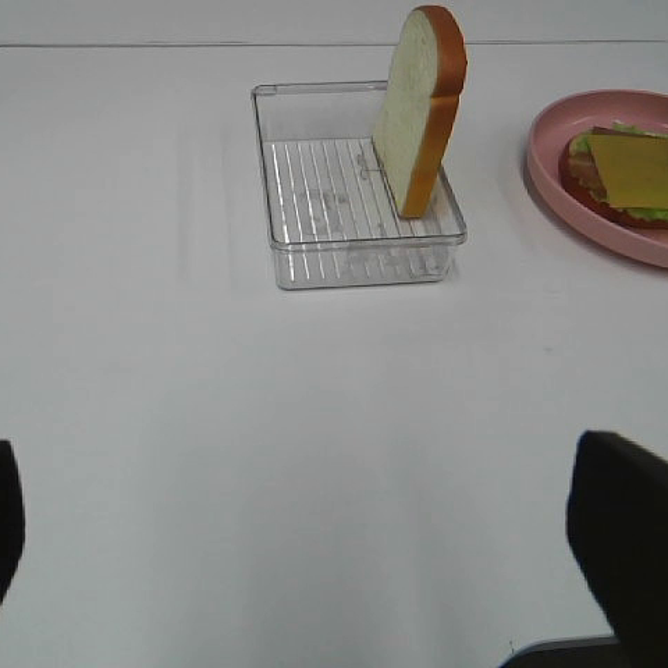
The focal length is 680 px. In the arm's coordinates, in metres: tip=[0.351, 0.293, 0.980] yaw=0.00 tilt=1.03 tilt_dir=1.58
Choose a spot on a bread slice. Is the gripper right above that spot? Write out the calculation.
Bread slice: at (426, 77)
Where the gripper would land: below the image
Error right in the image: about 0.091 m
Error up in the image: about 0.358 m
Image right, in the arm's axes = (cos(yaw), sin(yaw)) = (cos(0.00), sin(0.00)) = (1.000, 0.000)
Image up, in the arm's axes = (-sin(yaw), cos(yaw)) = (0.000, 1.000)
Move = error right * image right + error up * image up = 0.091 * (1.000, 0.000) + 0.358 * (0.000, 1.000) = (0.091, 0.358) m
New position = tip + move = (0.351, 0.293) + (0.091, 0.358) = (0.442, 0.651) m
Length of the move = sqrt(0.091^2 + 0.358^2) = 0.369 m
Lined up (within 0.02 m)? 0.369 >= 0.02, so no
